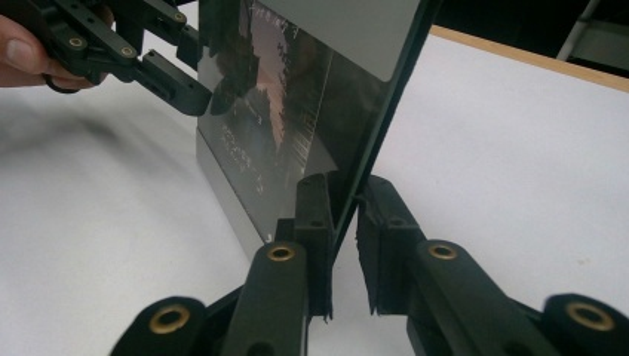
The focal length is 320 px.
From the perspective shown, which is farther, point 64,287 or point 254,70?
point 64,287

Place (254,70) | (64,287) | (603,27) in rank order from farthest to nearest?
1. (603,27)
2. (64,287)
3. (254,70)

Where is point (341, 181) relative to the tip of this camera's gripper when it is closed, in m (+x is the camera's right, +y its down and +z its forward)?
(-0.001, -0.007, -0.021)

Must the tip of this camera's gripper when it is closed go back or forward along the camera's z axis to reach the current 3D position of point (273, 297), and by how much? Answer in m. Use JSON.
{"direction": "back", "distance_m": 0.054}

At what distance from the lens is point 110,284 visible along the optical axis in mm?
171

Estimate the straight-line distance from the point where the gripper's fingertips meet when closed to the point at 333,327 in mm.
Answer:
78

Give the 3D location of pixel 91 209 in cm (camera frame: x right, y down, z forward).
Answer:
(-14.4, 2.0, 20.7)

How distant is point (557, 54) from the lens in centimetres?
139.5

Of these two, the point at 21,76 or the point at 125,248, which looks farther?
the point at 21,76

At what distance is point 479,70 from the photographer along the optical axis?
13.86 inches

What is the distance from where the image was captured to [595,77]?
1.244 ft

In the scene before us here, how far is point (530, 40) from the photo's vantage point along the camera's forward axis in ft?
4.646

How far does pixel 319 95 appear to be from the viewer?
9.4cm

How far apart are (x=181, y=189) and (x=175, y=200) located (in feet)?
0.035

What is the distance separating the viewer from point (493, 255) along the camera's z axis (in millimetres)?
186

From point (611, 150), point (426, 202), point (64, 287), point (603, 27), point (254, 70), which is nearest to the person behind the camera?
point (254, 70)

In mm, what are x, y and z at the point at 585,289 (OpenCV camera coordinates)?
(147, 60, 173)

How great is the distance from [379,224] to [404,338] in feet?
0.336

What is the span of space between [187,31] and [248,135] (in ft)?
0.337

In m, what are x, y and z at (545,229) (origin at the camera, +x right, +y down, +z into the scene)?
(0.146, 0.032, 0.201)

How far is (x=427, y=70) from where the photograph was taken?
350 millimetres

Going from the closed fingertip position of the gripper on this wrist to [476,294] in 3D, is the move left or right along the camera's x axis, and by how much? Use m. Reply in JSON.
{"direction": "right", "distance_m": 0.020}

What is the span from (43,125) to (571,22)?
1.763 meters

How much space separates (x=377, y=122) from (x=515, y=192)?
19.3 cm

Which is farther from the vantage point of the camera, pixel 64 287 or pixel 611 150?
pixel 611 150

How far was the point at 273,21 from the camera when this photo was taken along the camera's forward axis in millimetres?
112

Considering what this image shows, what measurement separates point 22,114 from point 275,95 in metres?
0.287
